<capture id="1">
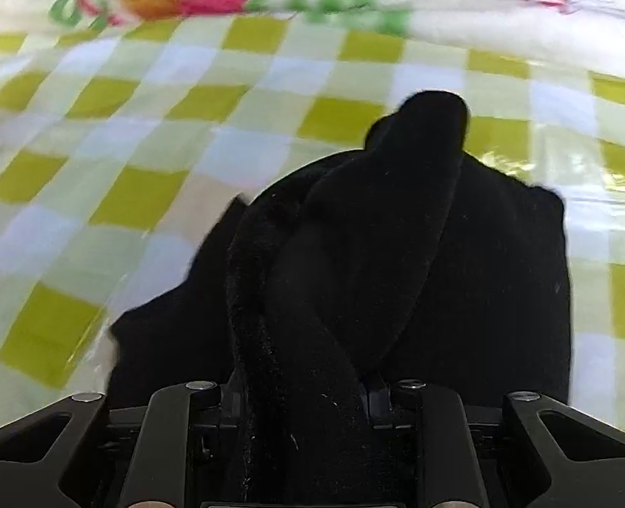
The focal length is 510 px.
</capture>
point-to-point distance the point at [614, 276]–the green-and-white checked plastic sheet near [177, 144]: 308 mm
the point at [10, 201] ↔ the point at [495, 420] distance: 360 mm
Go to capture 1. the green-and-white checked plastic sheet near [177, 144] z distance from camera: 366 mm
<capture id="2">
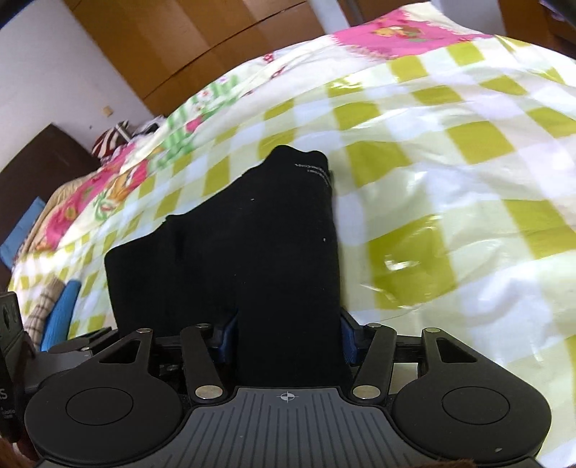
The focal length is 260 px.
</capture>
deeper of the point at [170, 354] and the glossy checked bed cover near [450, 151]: the glossy checked bed cover near [450, 151]
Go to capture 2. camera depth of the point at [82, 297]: 412 mm
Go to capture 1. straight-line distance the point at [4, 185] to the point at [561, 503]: 402 mm
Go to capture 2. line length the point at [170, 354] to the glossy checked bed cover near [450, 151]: 253 mm
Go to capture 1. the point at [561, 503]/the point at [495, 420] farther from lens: the point at [495, 420]
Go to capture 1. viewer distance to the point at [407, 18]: 445 mm
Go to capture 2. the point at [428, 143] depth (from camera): 216 mm
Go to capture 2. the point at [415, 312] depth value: 147 mm
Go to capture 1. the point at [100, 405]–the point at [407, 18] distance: 455 mm
